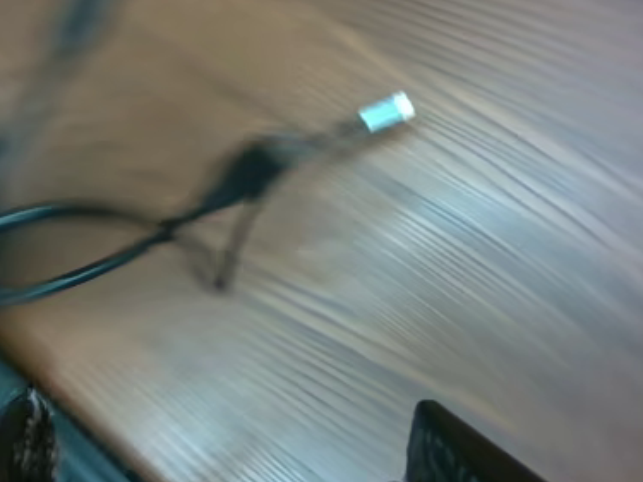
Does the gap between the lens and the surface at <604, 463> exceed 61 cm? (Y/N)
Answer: N
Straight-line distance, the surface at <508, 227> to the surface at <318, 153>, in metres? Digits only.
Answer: 0.134
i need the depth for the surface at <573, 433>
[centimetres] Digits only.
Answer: 36.2
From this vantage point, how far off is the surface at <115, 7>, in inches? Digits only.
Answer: 17.3
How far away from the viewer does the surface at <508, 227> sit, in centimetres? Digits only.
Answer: 37.2
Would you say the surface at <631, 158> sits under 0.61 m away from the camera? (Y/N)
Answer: Y
